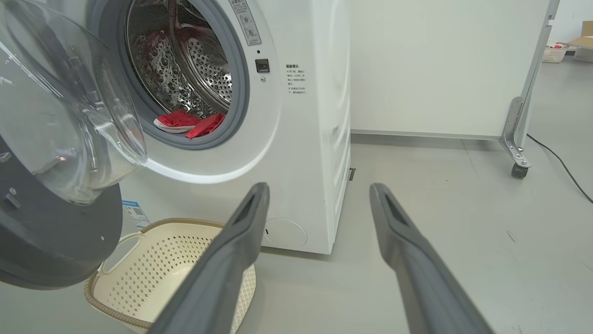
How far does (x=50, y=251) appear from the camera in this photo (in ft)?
0.76

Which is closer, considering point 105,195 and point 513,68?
point 105,195

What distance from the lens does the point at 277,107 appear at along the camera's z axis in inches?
16.46

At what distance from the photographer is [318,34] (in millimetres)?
353

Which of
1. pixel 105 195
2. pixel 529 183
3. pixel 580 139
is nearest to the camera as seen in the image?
pixel 105 195

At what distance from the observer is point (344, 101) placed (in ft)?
2.12

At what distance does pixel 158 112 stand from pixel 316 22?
38.4 centimetres

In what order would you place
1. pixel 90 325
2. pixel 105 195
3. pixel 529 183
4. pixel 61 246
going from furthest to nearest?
1. pixel 529 183
2. pixel 90 325
3. pixel 105 195
4. pixel 61 246

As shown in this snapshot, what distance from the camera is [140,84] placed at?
1.768 feet

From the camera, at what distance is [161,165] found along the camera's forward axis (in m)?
0.57

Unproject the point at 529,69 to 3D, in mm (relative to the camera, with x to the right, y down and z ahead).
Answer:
(709, -295, 734)

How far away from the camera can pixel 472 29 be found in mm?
720

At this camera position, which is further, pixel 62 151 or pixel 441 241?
pixel 441 241

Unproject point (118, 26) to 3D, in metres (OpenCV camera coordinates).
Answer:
(-0.334, -0.263, 0.488)

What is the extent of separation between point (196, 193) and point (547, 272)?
29.38 inches

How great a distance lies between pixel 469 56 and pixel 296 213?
28.38 inches

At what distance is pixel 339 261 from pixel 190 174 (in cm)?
37.3

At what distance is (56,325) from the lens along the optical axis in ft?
1.71

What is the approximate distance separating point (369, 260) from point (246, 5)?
20.94 inches

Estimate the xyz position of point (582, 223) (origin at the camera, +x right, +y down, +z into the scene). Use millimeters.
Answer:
(694, 137, 572)

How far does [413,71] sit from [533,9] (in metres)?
0.34

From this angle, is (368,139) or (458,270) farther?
(368,139)

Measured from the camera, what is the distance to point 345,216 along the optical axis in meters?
0.70
